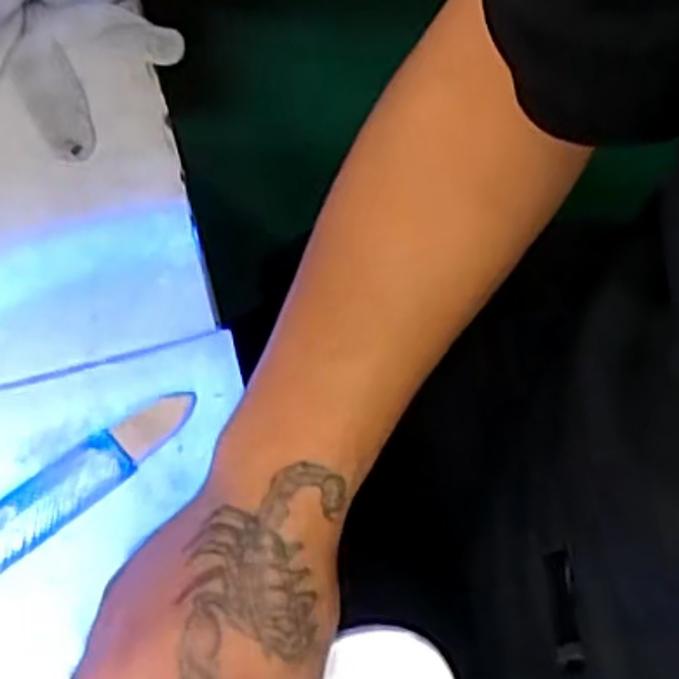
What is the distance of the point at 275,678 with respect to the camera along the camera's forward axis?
1.221 feet

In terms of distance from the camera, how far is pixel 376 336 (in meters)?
0.390

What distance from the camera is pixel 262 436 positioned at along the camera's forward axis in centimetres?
39.6

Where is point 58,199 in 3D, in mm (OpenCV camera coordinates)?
(-146, -72, 514)

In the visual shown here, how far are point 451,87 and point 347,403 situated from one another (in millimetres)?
129

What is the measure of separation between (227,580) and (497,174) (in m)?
0.186

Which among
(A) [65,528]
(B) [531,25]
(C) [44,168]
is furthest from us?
(C) [44,168]

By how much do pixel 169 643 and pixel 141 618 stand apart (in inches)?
0.70

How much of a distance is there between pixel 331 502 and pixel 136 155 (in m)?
0.228

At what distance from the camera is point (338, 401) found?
391 mm

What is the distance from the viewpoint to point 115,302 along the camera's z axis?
1.644 ft

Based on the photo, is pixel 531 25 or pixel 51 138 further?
pixel 51 138

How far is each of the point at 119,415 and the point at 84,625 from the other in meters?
0.099

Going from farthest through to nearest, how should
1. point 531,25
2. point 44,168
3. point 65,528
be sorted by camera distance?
point 44,168 → point 65,528 → point 531,25

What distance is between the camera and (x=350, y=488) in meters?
0.392

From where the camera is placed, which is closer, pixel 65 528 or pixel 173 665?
pixel 173 665

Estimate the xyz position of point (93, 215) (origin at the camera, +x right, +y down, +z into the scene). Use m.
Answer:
(-0.128, -0.064, 0.512)

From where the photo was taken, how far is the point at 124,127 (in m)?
0.520

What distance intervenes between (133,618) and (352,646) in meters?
0.105

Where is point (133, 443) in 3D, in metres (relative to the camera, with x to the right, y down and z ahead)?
(-0.098, 0.049, 0.469)

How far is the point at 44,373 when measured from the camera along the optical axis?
49.2 cm

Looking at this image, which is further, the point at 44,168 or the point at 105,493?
the point at 44,168

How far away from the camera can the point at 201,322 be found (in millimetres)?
500
